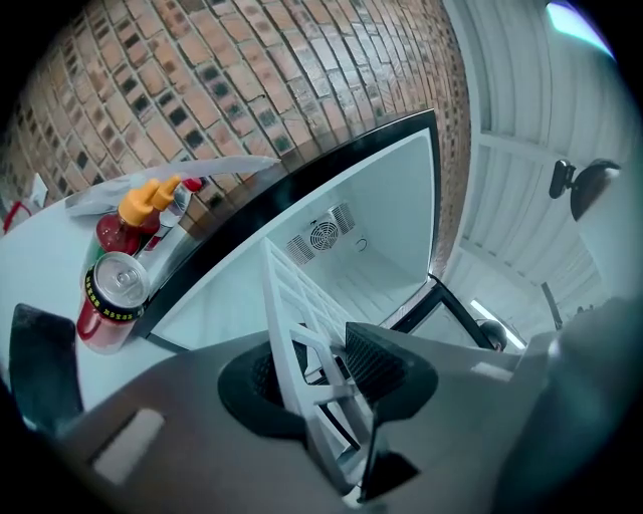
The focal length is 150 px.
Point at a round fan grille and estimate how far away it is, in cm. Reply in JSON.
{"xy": [325, 234], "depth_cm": 40.1}
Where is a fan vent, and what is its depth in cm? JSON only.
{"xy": [297, 249], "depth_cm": 39.4}
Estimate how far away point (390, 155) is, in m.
0.208
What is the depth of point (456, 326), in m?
0.299
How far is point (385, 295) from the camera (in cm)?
40.3
